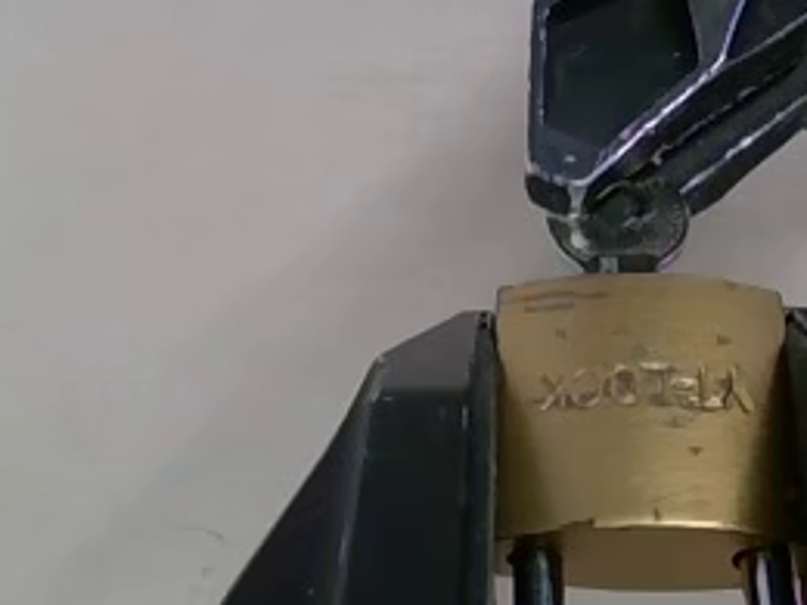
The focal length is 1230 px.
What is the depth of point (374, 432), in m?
0.08
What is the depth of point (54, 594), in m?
0.22
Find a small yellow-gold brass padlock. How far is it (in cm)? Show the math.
Pixel: (644, 398)
Endpoints: (645, 274), (645, 587)
Apparent size = 587 - 274 = 313 px
Physical size: about 2.5 cm
Distance = focal length * physical size / apparent size = 1230 * 2.5 / 313 = 9.8 cm
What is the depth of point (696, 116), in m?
0.10
